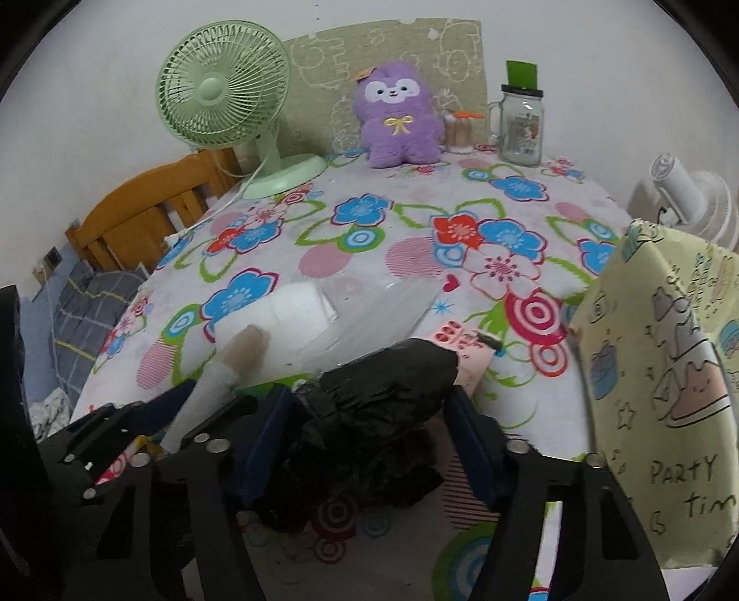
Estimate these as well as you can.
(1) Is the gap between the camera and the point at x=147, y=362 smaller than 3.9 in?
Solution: No.
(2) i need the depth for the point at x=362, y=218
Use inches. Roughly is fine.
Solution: I'd estimate 12 in.
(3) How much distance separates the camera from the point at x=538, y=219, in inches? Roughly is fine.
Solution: Estimated at 11 in.
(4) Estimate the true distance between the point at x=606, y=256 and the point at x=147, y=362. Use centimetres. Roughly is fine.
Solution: Just about 48 cm.
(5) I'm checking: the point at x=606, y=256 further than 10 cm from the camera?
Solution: Yes.
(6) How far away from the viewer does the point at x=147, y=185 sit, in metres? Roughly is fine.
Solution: I'd estimate 0.55 m.
